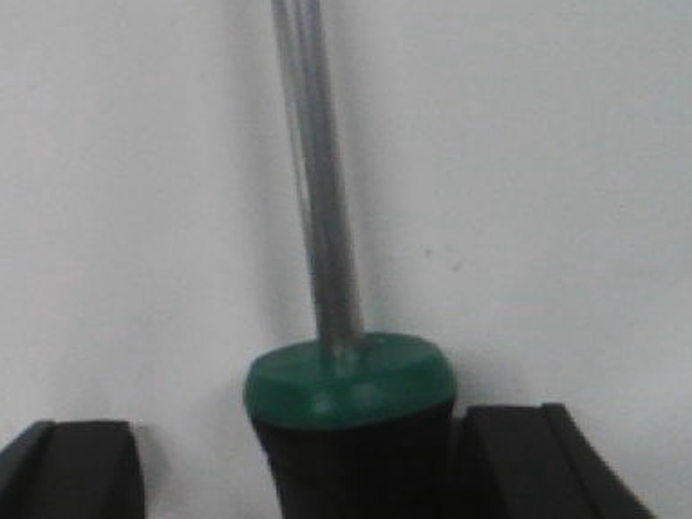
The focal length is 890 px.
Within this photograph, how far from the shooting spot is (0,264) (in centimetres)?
12.5

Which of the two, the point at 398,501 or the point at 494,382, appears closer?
the point at 398,501

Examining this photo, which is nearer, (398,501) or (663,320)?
(398,501)

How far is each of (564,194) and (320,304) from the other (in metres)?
0.039

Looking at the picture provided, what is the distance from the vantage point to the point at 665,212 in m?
0.129

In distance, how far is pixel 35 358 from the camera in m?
0.128

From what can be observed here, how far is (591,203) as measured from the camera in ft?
0.421

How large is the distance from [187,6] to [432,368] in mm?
59

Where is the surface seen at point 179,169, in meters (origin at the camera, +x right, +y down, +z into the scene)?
(-0.023, -0.013, 0.124)

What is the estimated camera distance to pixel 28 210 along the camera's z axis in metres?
0.124

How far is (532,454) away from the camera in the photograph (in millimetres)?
101

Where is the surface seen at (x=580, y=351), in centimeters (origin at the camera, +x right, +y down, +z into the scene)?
(3.4, 1.3, 13.2)

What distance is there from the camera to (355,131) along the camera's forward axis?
12.5 cm

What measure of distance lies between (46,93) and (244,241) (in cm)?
3.4

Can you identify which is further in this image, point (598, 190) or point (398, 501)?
point (598, 190)

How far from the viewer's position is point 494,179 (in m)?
0.127

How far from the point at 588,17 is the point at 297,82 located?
0.043m

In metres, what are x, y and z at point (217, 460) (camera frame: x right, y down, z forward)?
(-0.019, 0.030, 0.132)

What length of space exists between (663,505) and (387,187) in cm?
6.2

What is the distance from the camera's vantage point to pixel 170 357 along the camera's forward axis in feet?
0.422

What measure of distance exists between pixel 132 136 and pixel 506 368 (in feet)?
0.206
